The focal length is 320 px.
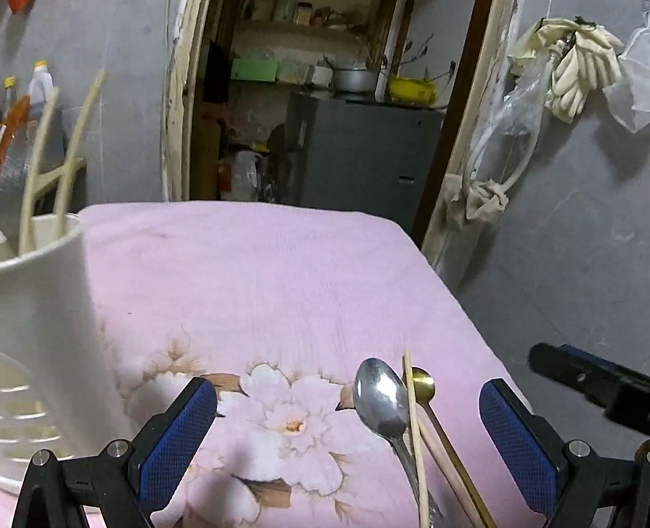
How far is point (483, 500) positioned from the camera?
0.430 feet

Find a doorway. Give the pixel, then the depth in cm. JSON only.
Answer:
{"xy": [343, 85], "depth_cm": 120.8}

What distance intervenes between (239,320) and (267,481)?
12.7cm

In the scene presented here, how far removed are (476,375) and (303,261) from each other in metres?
0.197

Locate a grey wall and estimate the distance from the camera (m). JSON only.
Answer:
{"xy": [612, 188], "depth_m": 0.427}

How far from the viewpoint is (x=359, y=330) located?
25.4 centimetres

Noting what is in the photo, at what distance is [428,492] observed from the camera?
138 millimetres

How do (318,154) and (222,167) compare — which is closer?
(318,154)

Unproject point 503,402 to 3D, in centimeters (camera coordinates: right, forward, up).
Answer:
(5.6, 8.2, -4.3)

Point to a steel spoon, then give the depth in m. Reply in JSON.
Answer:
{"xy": [385, 406], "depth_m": 0.181}

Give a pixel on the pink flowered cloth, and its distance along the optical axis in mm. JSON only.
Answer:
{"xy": [261, 281], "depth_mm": 282}

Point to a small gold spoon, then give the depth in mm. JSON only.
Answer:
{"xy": [437, 421], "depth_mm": 185}

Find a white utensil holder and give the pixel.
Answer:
[17, 343]

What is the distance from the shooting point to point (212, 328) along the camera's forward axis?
0.224 m

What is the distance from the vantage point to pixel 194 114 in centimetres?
64.7

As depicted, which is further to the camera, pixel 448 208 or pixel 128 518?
pixel 448 208

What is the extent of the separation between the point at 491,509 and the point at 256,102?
6.425 feet

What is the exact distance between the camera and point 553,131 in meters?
0.569

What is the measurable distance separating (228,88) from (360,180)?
1.085m

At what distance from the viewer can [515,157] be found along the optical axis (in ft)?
2.162

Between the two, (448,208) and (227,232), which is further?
(448,208)

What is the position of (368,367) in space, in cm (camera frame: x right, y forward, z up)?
(2.9, 20.6, -6.9)

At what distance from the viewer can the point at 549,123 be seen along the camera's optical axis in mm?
570
